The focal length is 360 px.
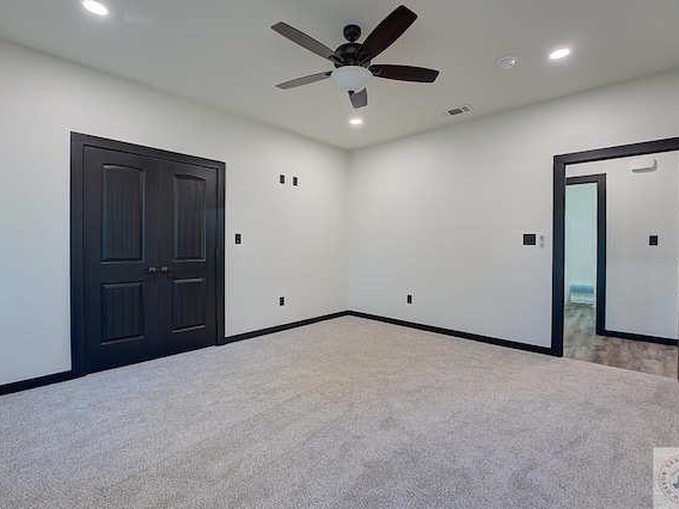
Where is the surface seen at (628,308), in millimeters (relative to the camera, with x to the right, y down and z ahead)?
(3736, 703, 4617)

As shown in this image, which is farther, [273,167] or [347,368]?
[273,167]

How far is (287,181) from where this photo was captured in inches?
195

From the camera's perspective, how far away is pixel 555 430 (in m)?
2.26

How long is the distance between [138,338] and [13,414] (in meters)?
1.11

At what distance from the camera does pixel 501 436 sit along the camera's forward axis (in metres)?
2.20

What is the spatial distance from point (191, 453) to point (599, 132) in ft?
14.4

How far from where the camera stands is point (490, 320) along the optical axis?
14.1 feet

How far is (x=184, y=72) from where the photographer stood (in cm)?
324

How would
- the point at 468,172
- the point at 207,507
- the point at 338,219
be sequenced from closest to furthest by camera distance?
the point at 207,507
the point at 468,172
the point at 338,219

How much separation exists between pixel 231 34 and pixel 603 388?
4.05 meters

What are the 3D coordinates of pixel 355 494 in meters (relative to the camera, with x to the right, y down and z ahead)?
(0.08, 1.14, 1.70)

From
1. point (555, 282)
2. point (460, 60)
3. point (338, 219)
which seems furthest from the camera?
point (338, 219)

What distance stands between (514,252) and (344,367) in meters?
2.35

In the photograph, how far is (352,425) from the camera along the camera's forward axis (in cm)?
232

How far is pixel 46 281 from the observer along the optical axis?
9.79 feet

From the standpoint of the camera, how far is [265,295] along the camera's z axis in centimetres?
468

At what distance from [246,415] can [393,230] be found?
11.5 ft

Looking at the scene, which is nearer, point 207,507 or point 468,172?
point 207,507

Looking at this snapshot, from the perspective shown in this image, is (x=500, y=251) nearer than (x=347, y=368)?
No

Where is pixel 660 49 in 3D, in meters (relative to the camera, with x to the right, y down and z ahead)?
(2.52, -1.61, 2.80)

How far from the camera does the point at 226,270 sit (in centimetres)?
423

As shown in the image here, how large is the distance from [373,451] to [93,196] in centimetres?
315
